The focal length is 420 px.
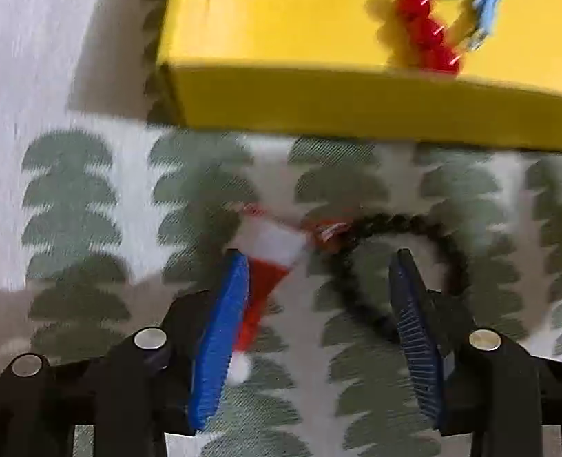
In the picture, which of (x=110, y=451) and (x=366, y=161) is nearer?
(x=110, y=451)

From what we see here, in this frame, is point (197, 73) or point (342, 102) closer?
point (197, 73)

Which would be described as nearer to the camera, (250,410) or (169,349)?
(169,349)

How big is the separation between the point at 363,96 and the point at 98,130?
11.3cm

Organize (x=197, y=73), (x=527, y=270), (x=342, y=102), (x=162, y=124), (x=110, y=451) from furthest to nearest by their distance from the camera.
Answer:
(x=527, y=270), (x=162, y=124), (x=342, y=102), (x=197, y=73), (x=110, y=451)

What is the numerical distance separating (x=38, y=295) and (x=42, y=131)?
7.2cm

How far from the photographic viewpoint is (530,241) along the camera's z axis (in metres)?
0.199

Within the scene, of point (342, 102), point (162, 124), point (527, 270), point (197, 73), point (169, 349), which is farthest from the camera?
point (527, 270)

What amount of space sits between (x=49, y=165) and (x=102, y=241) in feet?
0.138

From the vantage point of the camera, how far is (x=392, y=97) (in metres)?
0.146

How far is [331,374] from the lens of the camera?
0.580ft

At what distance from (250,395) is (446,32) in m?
0.201

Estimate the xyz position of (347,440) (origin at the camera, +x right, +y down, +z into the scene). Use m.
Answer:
(0.027, 0.096, 0.172)

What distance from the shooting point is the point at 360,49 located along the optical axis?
187mm

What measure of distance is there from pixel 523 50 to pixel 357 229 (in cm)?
14.4

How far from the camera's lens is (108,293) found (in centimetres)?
16.5

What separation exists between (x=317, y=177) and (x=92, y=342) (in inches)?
4.79

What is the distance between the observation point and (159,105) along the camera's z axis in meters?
0.177

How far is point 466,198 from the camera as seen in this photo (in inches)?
7.83

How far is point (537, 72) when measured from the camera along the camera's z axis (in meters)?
0.197

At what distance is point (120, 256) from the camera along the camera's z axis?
0.552ft

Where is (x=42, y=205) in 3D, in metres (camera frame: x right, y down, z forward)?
(-0.104, -0.006, 0.165)

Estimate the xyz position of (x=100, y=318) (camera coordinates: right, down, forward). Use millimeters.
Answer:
(-74, 39, 162)
